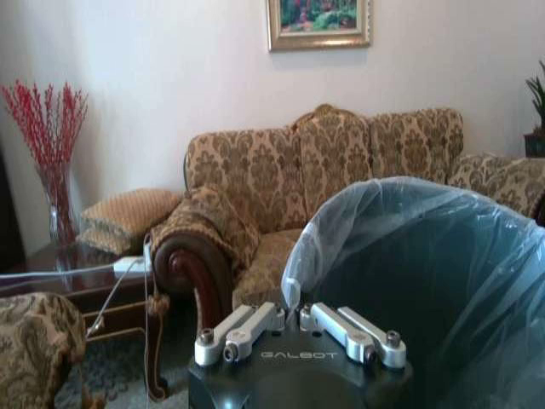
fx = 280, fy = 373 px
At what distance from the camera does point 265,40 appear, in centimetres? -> 206 cm.
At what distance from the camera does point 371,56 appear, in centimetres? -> 224 cm.
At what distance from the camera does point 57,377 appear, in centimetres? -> 69 cm.
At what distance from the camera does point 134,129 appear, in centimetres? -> 195 cm.
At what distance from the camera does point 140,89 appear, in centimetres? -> 193 cm.
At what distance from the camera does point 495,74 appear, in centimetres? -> 249 cm.
